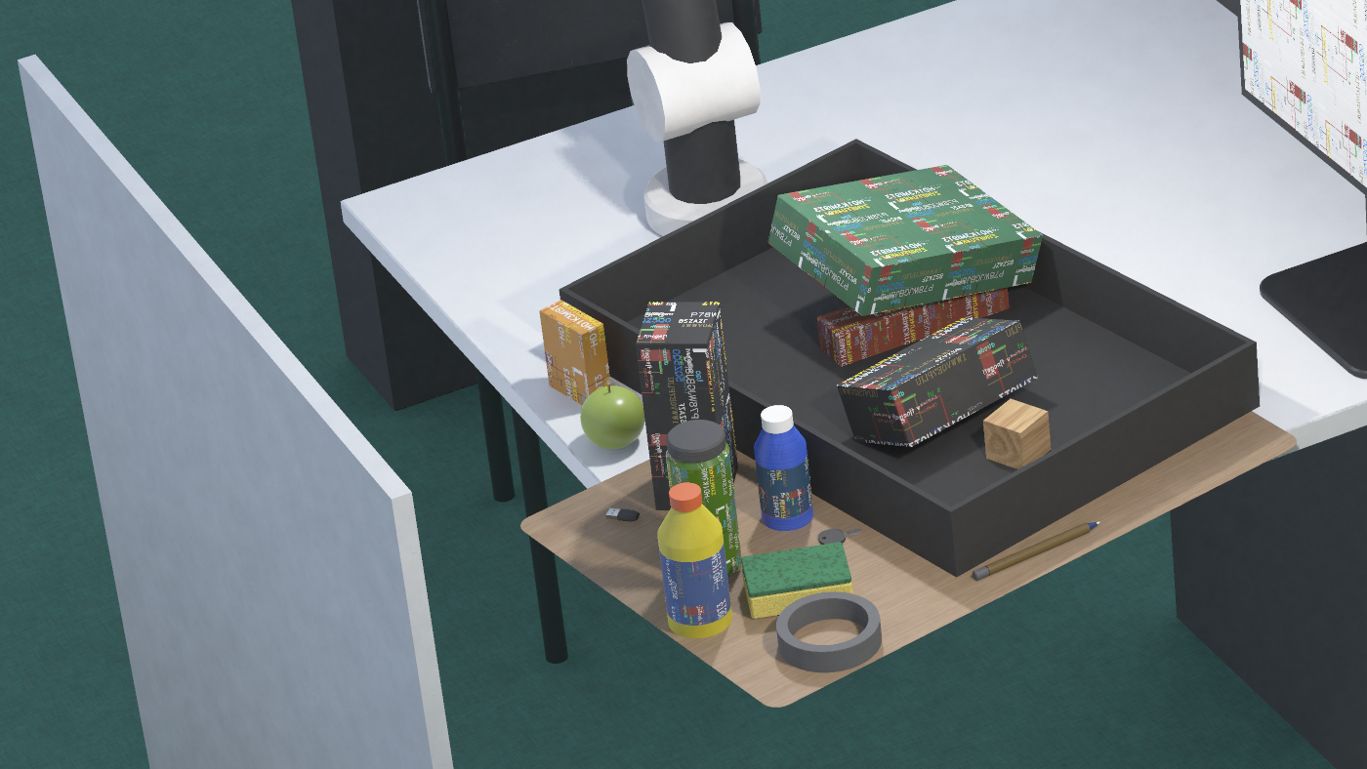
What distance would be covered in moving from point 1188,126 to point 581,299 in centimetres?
74.3

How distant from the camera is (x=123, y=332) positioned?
5700mm

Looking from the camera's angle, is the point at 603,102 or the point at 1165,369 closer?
the point at 1165,369

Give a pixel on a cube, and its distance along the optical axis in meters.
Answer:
(1016, 434), 5.386 meters

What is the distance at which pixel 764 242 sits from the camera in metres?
5.799

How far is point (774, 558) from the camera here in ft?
17.295

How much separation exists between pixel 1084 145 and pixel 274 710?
1070 millimetres

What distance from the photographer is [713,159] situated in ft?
19.064

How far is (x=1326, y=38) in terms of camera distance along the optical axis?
5500 millimetres

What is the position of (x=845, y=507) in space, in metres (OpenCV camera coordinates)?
(0.156, 0.120, 5.378)

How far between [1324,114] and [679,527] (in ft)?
2.794

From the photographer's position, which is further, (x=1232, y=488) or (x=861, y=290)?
(x=1232, y=488)

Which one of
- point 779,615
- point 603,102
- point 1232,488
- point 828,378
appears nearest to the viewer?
point 779,615

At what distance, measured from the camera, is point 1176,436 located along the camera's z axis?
540.2cm

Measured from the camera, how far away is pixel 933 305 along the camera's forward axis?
561.6 centimetres

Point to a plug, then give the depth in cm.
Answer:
[622, 514], 540.5 cm

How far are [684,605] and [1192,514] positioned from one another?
5.212 ft

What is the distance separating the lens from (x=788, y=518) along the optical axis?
17.578 ft

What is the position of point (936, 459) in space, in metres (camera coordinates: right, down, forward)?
(0.248, 0.073, 5.440)
